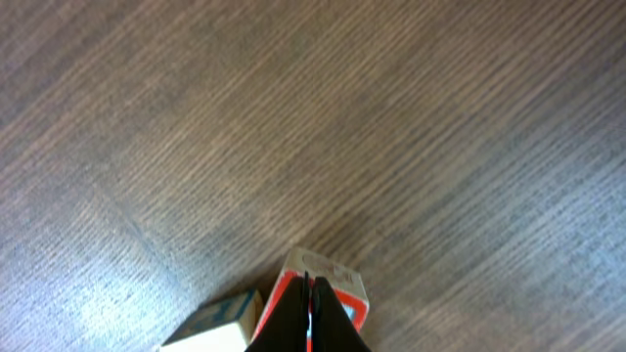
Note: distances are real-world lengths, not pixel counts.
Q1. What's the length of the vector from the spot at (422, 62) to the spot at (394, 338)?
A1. 11.3 cm

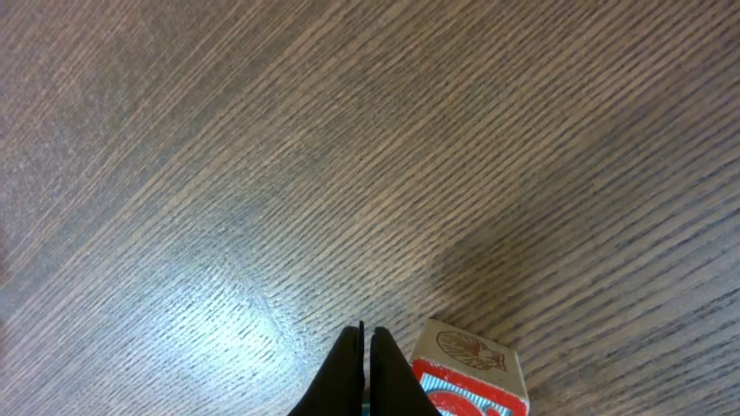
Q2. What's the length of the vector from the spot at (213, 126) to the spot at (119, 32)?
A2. 6.3 cm

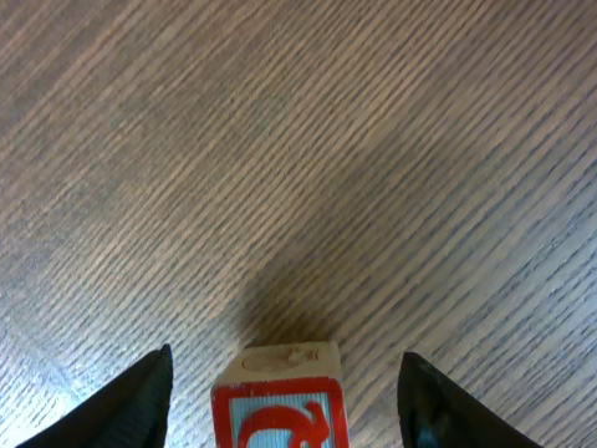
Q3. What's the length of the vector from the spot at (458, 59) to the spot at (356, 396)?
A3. 10.3 cm

